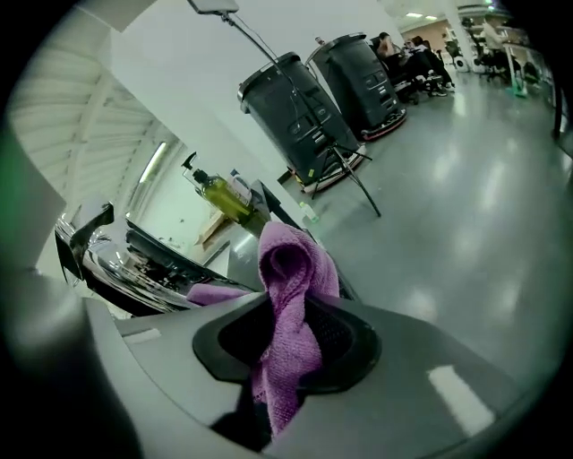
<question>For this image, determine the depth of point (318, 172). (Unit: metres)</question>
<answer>1.036m</answer>
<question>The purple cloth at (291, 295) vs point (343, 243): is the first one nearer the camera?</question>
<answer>yes</answer>
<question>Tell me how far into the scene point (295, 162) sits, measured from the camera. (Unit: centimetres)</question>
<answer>99.4cm</answer>
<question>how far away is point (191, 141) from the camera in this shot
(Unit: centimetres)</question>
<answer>61.1cm</answer>
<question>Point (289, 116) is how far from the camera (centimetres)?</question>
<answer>78.7cm</answer>
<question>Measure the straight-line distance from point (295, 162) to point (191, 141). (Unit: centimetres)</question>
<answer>73.1cm</answer>
